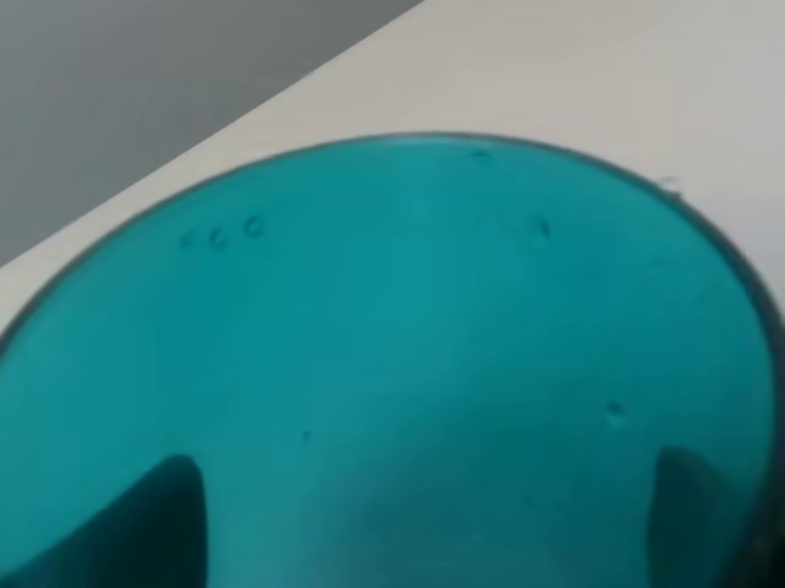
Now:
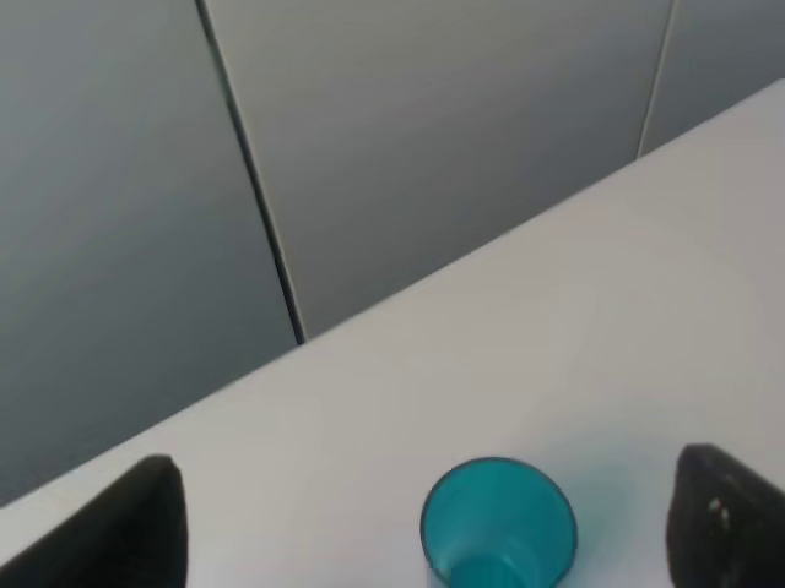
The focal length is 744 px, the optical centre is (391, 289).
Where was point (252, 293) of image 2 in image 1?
out of view
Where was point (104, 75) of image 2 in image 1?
out of view
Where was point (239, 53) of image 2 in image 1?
out of view
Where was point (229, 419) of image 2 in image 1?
out of view
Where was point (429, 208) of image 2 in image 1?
[152, 126]
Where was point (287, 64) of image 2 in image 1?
out of view
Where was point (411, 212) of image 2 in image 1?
[121, 132]
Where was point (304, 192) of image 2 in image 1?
out of view
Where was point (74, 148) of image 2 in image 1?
out of view
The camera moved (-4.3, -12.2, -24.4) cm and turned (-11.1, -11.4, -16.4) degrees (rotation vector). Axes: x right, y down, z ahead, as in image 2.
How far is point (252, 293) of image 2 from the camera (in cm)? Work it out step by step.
In image 1: out of view, so can't triangulate
Depth by eye: about 60.8 cm
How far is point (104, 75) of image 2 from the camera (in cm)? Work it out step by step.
In image 1: out of view, so can't triangulate
Depth by eye: about 42.6 cm
